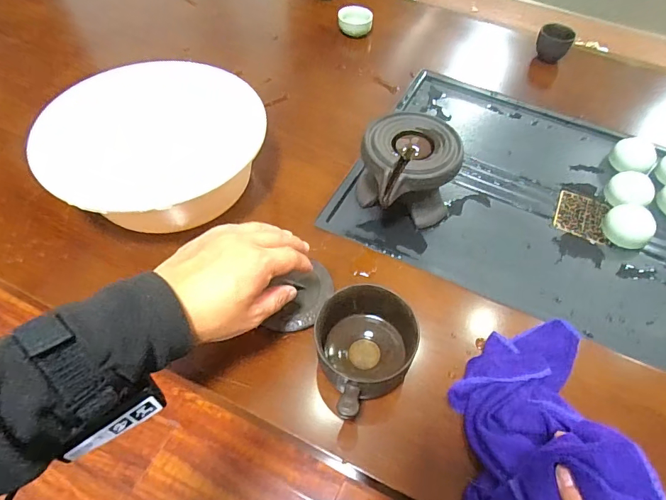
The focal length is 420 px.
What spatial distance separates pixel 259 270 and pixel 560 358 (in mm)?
299

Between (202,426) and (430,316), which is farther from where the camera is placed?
(202,426)

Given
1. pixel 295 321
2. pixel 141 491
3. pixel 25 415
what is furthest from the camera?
pixel 141 491

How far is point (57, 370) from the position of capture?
10.27 inches

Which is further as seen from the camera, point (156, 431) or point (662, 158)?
point (156, 431)

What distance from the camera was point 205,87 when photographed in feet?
1.627

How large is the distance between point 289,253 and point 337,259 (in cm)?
12.1

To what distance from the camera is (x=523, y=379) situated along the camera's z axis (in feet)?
1.220

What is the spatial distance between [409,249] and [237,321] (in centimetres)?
23.1

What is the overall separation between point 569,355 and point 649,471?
13.6 cm

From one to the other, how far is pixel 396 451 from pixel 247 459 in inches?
28.52

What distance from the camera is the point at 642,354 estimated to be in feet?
1.346

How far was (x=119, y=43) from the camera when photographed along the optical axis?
0.688 m

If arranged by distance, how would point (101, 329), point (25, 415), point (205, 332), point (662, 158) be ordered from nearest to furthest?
point (25, 415), point (101, 329), point (205, 332), point (662, 158)

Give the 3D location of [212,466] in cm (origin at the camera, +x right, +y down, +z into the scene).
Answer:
(-26.7, 48.4, 97.0)

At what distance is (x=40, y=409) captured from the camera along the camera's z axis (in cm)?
25.2

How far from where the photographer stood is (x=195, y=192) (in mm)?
427

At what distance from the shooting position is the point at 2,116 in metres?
0.576

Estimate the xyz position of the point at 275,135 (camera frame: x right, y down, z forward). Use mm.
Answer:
(-74, -152, 565)

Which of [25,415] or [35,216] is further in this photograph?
[35,216]

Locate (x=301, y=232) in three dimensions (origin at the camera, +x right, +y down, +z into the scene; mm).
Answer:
(-34, -20, 485)

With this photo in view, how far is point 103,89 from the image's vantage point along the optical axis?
0.482 m

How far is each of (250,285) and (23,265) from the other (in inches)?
11.58
